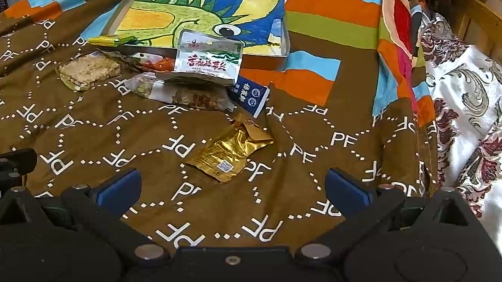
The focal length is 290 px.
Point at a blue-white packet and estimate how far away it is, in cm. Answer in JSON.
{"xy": [252, 98], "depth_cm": 40.6}
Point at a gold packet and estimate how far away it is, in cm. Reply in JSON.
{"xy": [231, 149], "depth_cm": 32.3}
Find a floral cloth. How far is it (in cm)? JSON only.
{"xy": [476, 98], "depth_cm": 31.7}
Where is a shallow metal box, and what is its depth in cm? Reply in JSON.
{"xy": [284, 41], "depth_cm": 53.5}
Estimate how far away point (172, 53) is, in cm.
48.0
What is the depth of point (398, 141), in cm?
26.6
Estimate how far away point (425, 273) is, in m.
0.040
